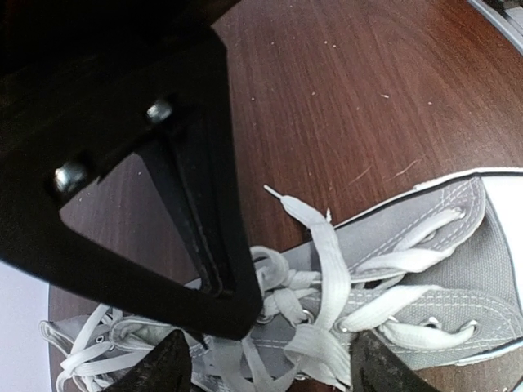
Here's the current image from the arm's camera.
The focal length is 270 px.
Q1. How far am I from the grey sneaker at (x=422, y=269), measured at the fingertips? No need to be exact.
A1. Around 6 centimeters, I'd say.

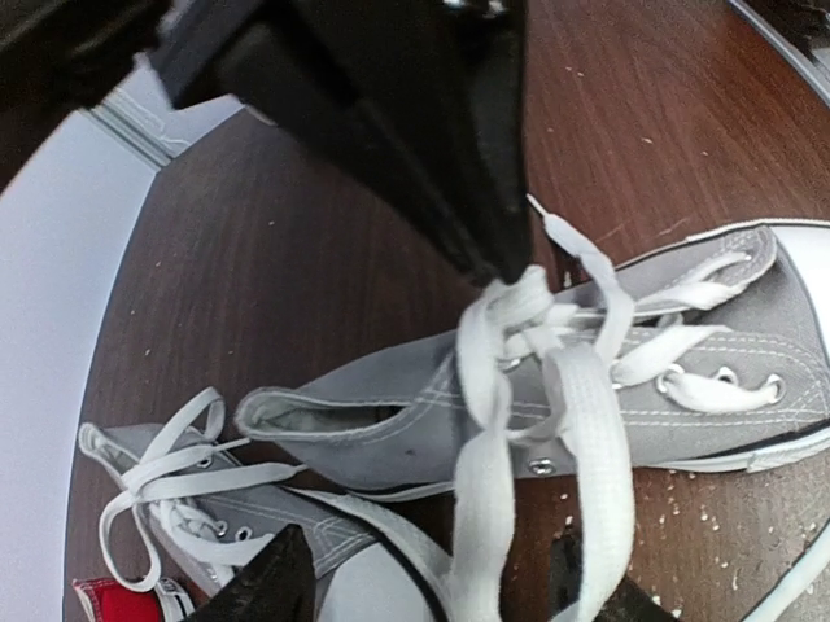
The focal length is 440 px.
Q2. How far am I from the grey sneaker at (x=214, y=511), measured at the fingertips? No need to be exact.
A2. Around 14 centimeters, I'd say.

